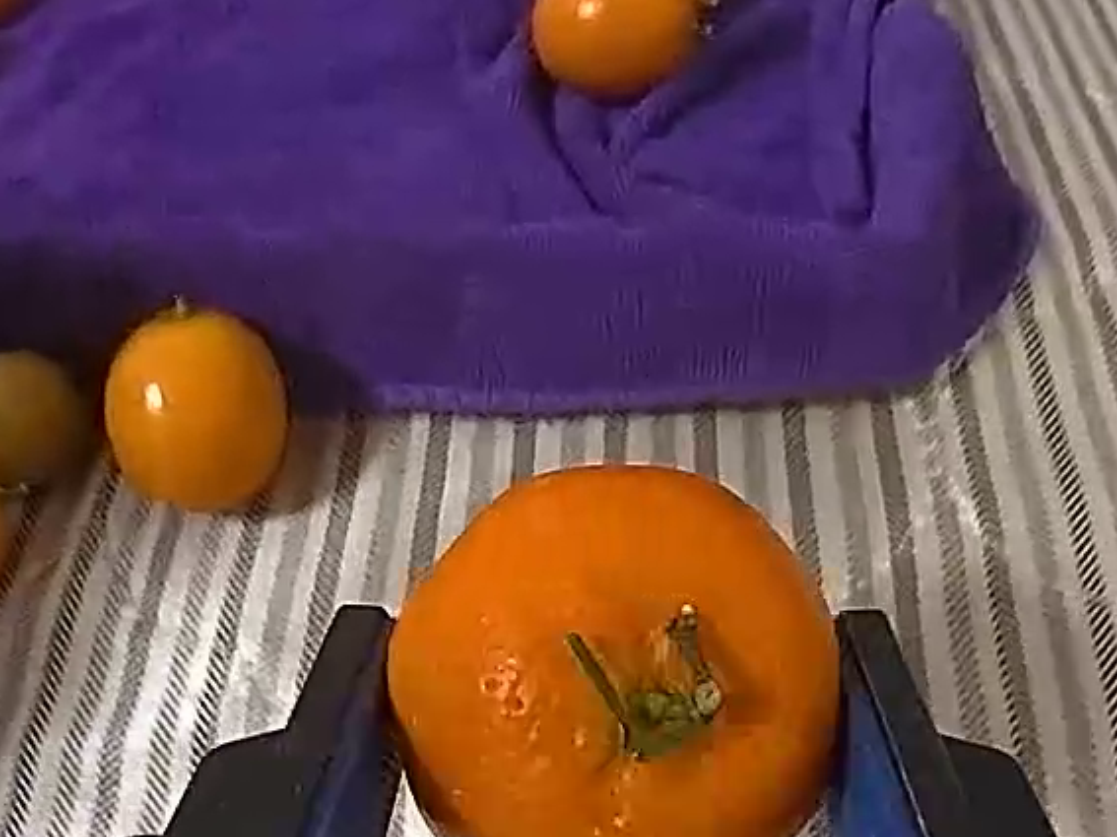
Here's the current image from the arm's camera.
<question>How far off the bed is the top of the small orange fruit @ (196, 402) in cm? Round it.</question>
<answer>Approximately 3 centimeters.</answer>
